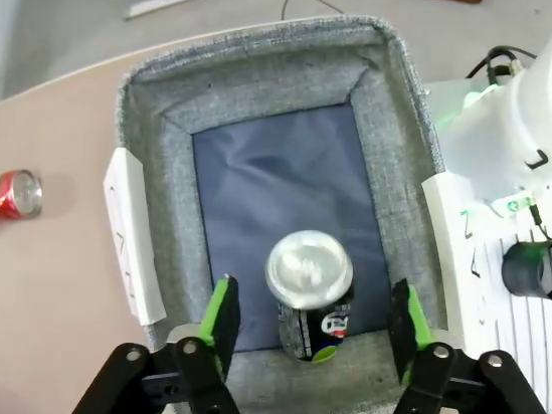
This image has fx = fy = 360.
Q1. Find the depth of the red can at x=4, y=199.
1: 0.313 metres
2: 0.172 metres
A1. 1

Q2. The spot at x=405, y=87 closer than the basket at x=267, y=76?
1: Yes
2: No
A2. 1

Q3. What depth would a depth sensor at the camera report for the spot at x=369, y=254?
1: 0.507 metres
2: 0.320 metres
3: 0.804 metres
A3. 2

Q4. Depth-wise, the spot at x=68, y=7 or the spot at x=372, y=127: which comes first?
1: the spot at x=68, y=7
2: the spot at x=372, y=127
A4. 2

